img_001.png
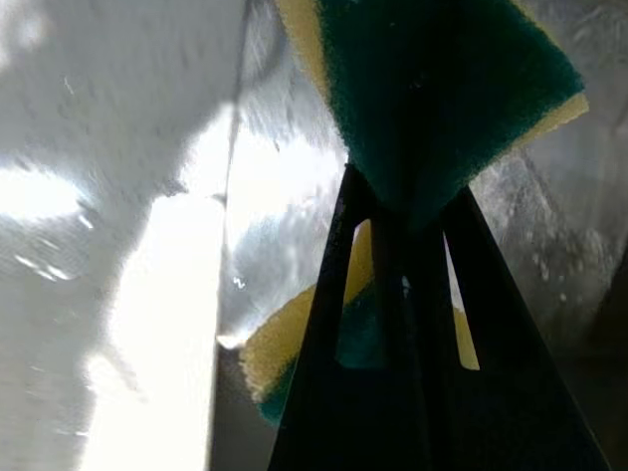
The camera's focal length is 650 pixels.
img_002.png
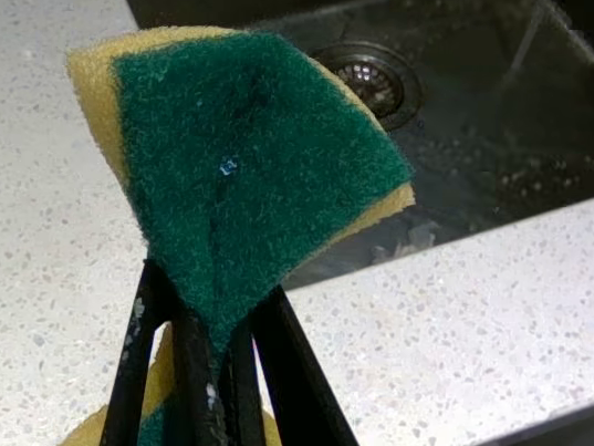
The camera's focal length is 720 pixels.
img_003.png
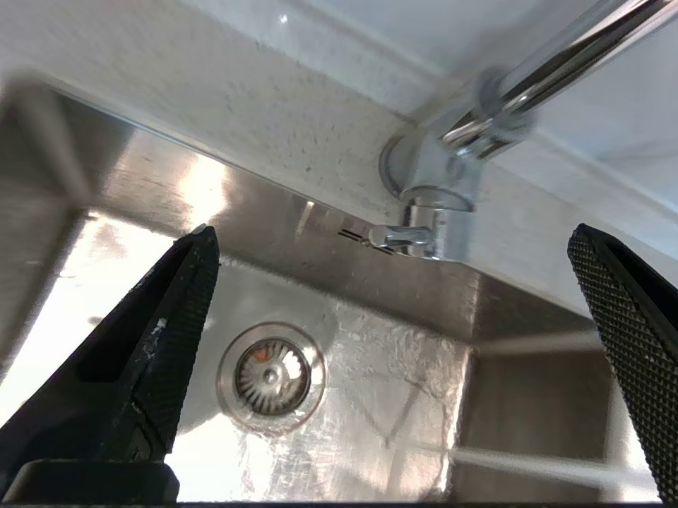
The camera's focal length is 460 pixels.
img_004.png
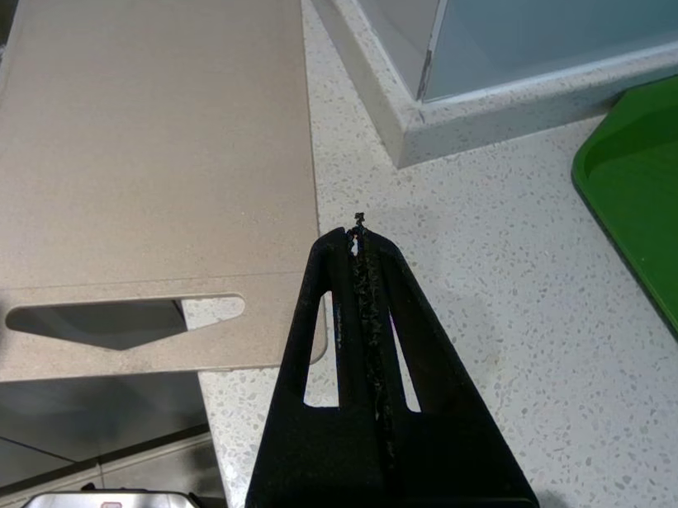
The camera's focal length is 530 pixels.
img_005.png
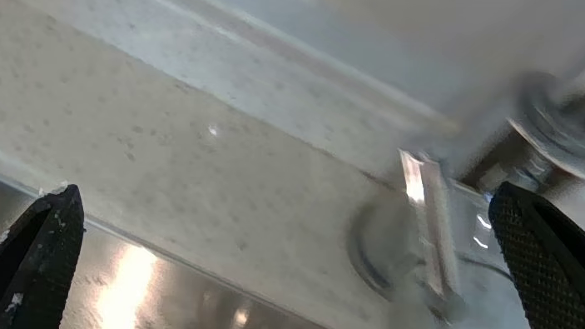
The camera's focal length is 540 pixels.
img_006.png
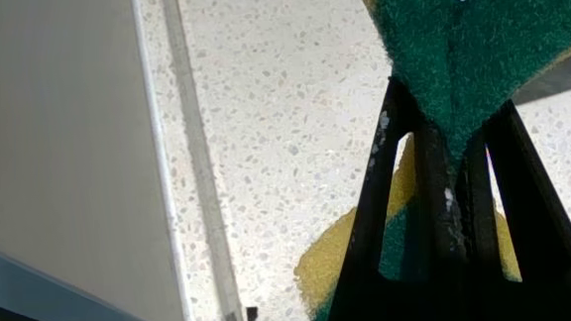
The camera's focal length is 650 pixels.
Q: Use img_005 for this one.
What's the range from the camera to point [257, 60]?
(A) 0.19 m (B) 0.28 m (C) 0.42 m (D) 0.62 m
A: B
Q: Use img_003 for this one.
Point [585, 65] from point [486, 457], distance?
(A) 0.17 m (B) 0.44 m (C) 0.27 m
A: B
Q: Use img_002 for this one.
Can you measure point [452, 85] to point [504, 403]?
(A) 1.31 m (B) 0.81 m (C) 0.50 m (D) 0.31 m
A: C
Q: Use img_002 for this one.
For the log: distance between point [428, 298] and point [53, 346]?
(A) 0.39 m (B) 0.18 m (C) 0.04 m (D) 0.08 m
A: B
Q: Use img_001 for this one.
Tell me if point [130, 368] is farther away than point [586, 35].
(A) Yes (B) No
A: B
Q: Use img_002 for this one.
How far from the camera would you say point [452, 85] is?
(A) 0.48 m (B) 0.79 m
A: B
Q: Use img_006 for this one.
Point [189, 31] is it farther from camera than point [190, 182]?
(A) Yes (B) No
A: A
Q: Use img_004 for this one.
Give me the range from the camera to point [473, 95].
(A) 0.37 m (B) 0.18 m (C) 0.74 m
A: A
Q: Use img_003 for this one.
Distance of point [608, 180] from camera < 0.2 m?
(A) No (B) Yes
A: A
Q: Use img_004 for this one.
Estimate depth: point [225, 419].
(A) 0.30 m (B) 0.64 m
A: A
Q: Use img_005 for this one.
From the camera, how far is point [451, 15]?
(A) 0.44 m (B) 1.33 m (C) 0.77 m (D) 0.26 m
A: D
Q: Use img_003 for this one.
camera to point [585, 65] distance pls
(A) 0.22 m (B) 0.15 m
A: A
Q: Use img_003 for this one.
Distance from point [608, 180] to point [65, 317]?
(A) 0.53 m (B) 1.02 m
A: A
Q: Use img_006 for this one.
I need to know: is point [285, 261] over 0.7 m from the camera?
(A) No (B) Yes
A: A
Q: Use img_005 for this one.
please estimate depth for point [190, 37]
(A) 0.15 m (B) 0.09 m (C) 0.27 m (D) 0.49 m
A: C
